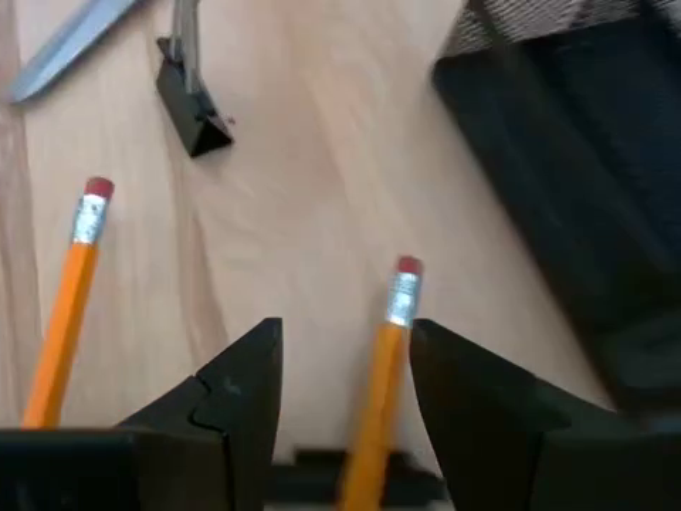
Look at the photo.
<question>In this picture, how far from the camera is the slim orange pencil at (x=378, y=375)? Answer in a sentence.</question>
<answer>The camera is 4.7 in from the slim orange pencil at (x=378, y=375).</answer>
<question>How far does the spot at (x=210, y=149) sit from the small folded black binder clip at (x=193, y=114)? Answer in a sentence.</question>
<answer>It comes to 0.6 in.</answer>
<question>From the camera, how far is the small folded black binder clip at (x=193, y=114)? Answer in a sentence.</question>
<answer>I'd say 5.2 in.</answer>
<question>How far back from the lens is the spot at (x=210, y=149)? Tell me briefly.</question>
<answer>Roughly 5.6 in.</answer>
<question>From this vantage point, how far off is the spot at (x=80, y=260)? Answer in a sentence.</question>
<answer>It's roughly 4.3 in from the lens.</answer>
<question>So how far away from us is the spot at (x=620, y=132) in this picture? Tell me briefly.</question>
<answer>Maybe 6.7 in.</answer>
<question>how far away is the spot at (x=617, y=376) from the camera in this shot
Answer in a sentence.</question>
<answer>That's 5.1 in.</answer>
